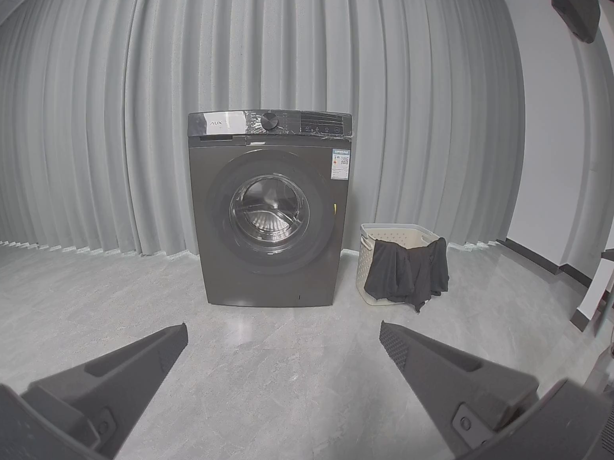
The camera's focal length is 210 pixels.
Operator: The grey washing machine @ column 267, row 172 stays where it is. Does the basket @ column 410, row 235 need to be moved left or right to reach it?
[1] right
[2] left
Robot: [2]
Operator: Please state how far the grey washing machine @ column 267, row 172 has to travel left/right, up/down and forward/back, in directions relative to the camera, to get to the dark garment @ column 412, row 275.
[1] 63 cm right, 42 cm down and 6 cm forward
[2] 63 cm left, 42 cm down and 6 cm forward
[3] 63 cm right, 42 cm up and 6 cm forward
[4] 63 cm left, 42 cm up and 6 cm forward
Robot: [1]
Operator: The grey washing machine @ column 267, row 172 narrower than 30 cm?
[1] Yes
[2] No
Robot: [2]
